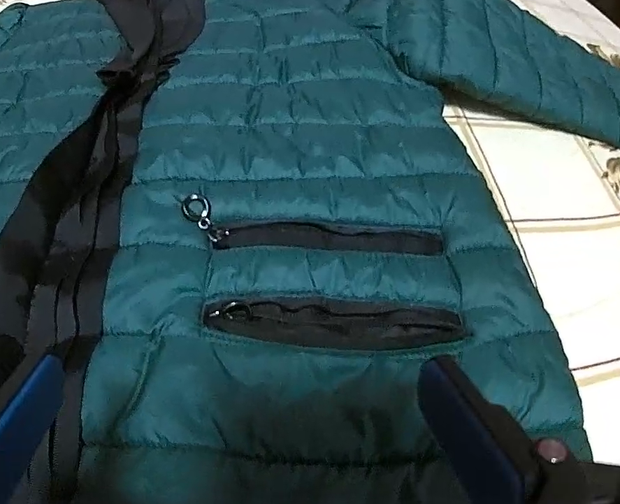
Where along the depth axis is the point at (477, 447), counting from the camera?
Answer:
The point at (477, 447) sits about 84 millimetres away.
Of the two, the point at (16, 91) and the point at (254, 360), which one is farther back?
Answer:
That's the point at (16, 91).
The point at (520, 34) is it farther from camera than the point at (101, 164)? Yes or no?
Answer:
Yes
Estimate the distance that separates the point at (477, 447) and the point at (30, 288).
Answer:
Close to 209 millimetres.
How far would I have to move to get from the point at (254, 360) to the point at (15, 152) in a straight line?
Answer:
They're about 220 millimetres apart.
Need to know if the point at (15, 152) is further from the camera than the point at (30, 288). Yes or no?
Answer:
Yes
What's the spatial distance between the point at (16, 91) and the point at (101, 164)?
Answer:
I'd say 154 millimetres.
